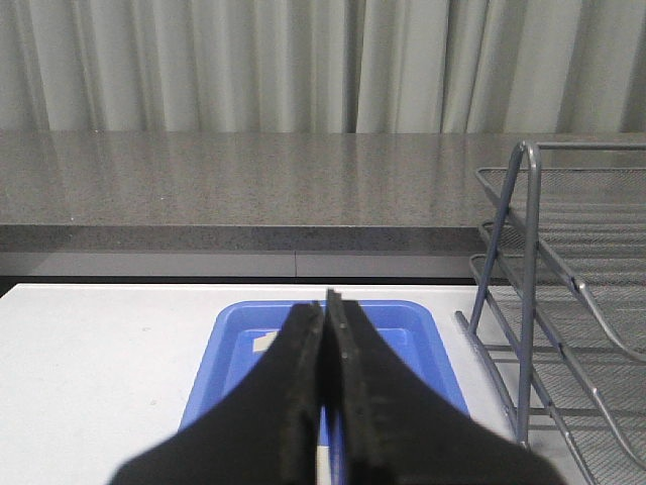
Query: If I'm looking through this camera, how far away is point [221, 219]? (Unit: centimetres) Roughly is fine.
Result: 73 centimetres
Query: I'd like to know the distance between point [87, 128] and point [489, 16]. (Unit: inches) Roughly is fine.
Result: 42 inches
